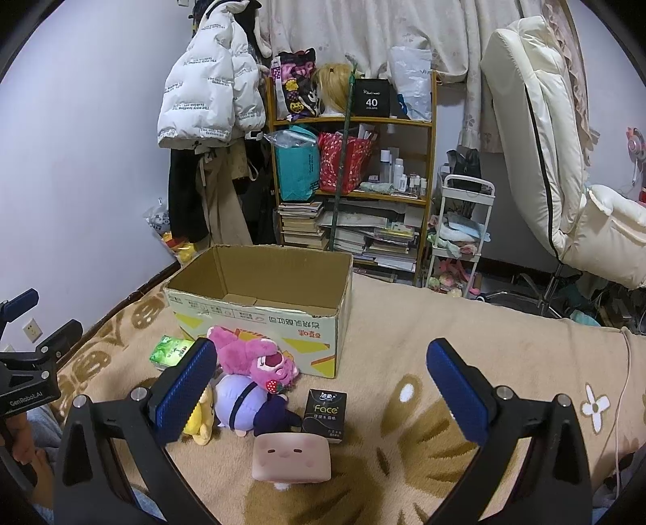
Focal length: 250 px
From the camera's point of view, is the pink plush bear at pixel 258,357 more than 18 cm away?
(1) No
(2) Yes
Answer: 2
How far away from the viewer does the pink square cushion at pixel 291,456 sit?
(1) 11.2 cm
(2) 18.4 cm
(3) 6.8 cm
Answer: 2
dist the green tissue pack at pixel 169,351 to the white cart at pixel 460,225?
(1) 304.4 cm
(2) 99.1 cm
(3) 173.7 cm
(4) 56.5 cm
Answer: 2
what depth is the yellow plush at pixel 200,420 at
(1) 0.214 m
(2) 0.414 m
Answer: 1
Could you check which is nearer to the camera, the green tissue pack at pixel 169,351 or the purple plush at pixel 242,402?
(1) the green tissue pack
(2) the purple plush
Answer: 2
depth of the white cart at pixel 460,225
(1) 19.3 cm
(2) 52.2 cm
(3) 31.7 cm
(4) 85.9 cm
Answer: 4
